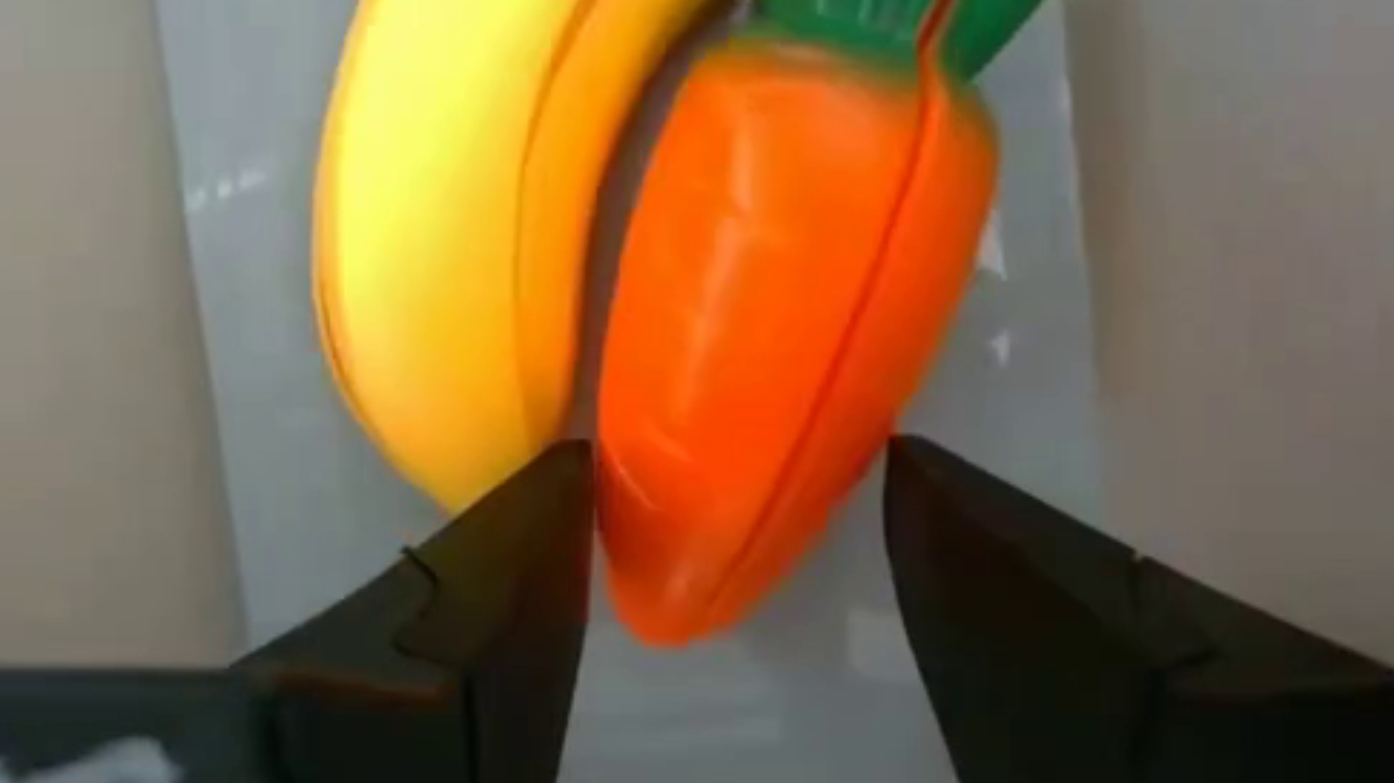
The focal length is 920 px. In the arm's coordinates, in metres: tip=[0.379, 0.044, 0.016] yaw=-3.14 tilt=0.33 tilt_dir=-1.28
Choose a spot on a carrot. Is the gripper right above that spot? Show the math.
Carrot: pixel (784, 342)
Where the gripper would land: (734, 469)
Offset right in the image ≈ 0.005 m
Offset up in the image ≈ 0.016 m
Image right, in the arm's axes = (cos(yaw), sin(yaw)) = (cos(-3.14), sin(-3.14)) = (-1.000, -0.002)
Image up, in the arm's axes = (-sin(yaw), cos(yaw)) = (0.002, -1.000)
Move = offset right × image right + offset up × image up = 0.005 × (-1.000, -0.002) + 0.016 × (0.002, -1.000) = (-0.005, -0.016) m
Target = tip + move = (0.379, 0.044) + (-0.005, -0.016) = (0.374, 0.028) m
Distance to move = √((-0.005)² + (-0.016)²) = 0.017 m
Lined up (within 0.02 m)? 0.017 < 0.02, so yes
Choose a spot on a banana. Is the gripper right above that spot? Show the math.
Banana: pixel (477, 170)
Where the gripper would land: (734, 469)
Offset right in the image ≈ -0.030 m
Offset up in the image ≈ 0.035 m
Image right, in the arm's axes = (cos(yaw), sin(yaw)) = (cos(-3.14), sin(-3.14)) = (-1.000, -0.002)
Image up, in the arm's axes = (-sin(yaw), cos(yaw)) = (0.002, -1.000)
Move = offset right × image right + offset up × image up = -0.030 × (-1.000, -0.002) + 0.035 × (0.002, -1.000) = (0.030, -0.035) m
Target = tip + move = (0.379, 0.044) + (0.030, -0.035) = (0.409, 0.009) m
Distance to move = √(0.030² + (-0.035)²) = 0.046 m
Lined up (within 0.02 m)? 0.046 ≥ 0.02, so no
